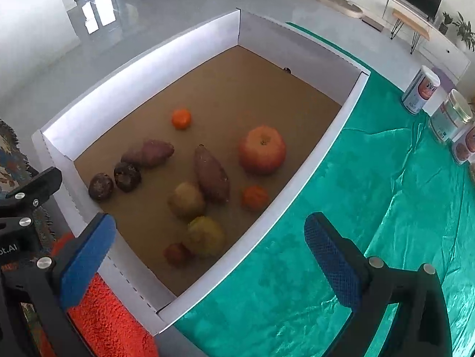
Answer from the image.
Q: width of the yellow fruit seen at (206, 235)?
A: 4.7cm.
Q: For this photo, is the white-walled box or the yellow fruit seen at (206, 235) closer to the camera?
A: The yellow fruit.
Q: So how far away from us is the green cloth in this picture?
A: 27.9cm.
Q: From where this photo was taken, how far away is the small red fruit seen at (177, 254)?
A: 24.8cm.
